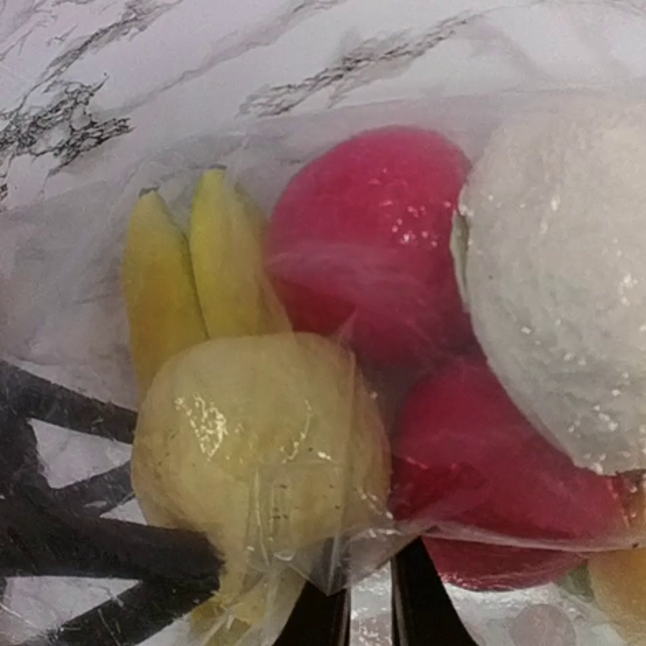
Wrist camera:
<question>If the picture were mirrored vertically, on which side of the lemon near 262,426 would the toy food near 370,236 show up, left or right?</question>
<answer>right</answer>
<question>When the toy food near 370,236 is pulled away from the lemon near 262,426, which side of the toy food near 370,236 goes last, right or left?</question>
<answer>left</answer>
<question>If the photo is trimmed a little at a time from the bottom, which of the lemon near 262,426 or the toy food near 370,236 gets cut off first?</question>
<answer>the lemon</answer>
